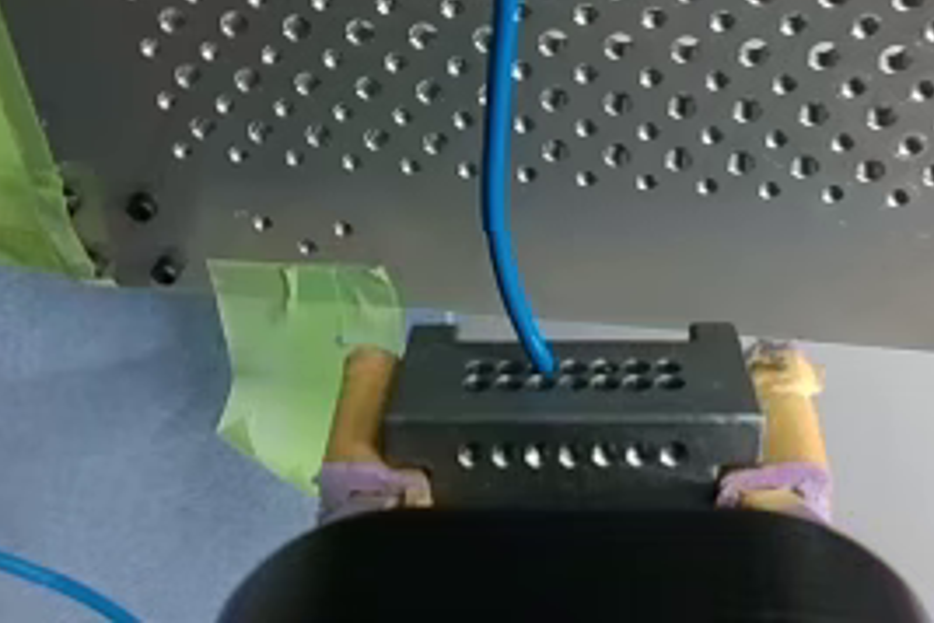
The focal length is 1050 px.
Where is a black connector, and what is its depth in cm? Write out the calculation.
Pixel: (561, 404)
Endpoints: (386, 414), (760, 414)
Size in pixels = 760 - 386 = 374 px
Real size ~ 3.9 cm
Distance = focal length * real size / size in pixels = 1050 * 3.9 / 374 = 10.9 cm
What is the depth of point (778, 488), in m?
0.110
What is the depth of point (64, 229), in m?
0.387
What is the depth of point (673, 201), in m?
0.349
